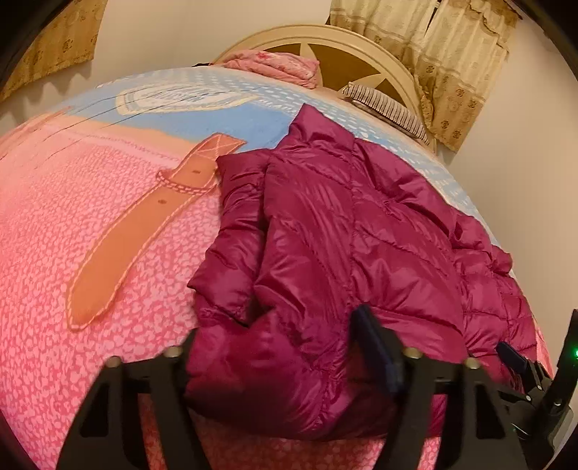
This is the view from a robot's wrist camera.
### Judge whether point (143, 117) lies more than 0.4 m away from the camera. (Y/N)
N

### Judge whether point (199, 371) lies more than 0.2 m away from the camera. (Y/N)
N

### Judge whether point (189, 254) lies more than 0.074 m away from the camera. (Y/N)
Y

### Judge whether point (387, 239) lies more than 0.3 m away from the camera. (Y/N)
N

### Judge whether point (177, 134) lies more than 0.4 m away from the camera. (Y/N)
N

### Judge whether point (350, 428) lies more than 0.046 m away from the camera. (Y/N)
Y

